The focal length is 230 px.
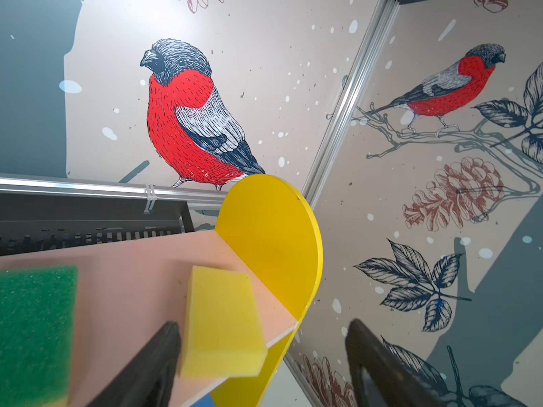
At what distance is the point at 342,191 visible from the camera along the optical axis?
0.646 m

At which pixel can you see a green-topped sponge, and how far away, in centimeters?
(10, 328), 15.1 centimeters

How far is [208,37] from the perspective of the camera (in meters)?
0.398

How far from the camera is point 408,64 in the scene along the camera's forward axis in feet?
1.746

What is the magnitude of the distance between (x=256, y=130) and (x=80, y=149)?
0.337m

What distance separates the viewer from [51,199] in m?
0.314

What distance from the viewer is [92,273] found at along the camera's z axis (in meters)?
0.234

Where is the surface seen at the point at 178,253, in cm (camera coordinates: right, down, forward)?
(-13.0, 6.4, 31.3)

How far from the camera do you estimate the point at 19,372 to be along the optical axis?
0.442 ft

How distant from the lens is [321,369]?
68.6cm

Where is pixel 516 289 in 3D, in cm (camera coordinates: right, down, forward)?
(39.8, 13.0, 39.5)

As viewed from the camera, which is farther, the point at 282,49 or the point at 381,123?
the point at 381,123

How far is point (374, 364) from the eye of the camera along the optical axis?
0.243ft

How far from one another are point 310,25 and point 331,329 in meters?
0.715

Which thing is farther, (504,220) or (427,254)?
(427,254)

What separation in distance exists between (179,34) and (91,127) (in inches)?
8.05

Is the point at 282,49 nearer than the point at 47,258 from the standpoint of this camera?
No

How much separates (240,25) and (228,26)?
0.024 m
